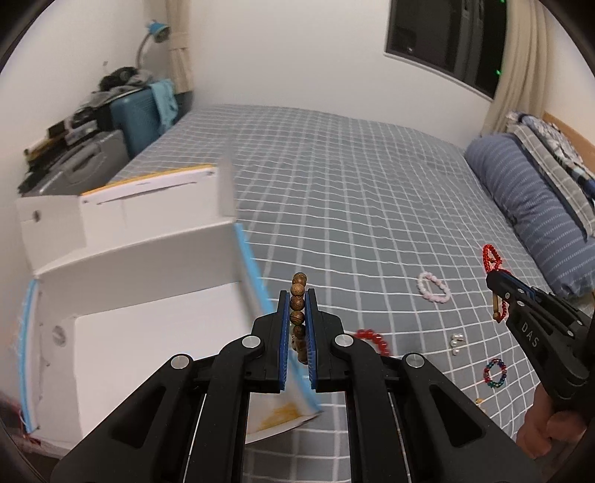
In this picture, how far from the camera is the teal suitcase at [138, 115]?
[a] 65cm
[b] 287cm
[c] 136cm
a
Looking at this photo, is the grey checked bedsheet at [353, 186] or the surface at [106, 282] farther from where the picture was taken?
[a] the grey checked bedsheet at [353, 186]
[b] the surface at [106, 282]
a
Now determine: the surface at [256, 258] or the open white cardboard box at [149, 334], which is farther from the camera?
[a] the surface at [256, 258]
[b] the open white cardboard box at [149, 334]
a
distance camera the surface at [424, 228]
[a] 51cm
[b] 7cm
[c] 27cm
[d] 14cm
a
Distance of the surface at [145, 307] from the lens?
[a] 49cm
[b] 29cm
b
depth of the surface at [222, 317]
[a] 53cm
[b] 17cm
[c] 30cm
c
